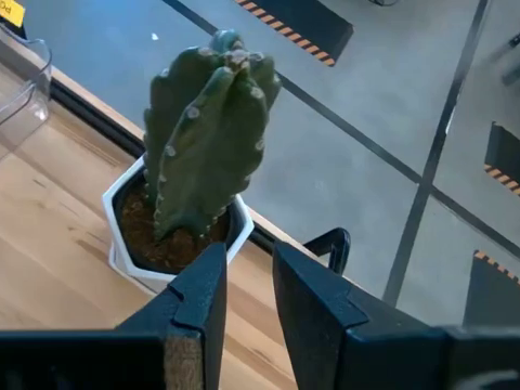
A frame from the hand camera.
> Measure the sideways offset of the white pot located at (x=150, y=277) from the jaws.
left by 0.071 m
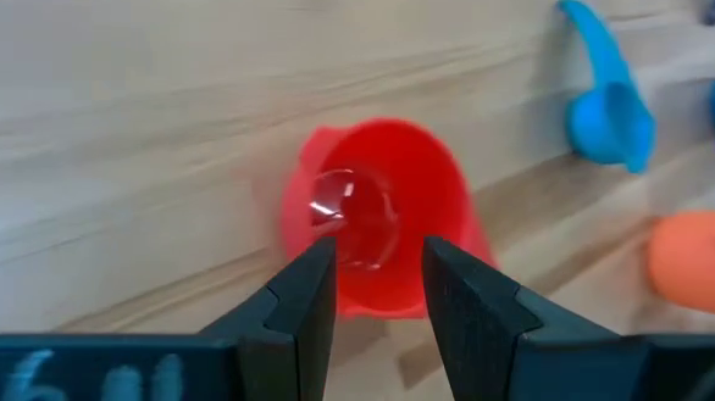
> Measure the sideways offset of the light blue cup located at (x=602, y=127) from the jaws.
right by 0.157 m
